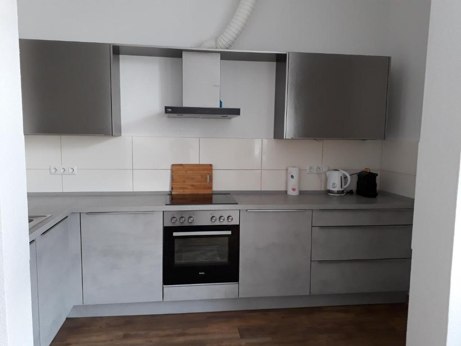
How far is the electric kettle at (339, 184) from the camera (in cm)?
315.0
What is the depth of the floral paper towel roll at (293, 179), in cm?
314.6
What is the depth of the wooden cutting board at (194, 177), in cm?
307.8
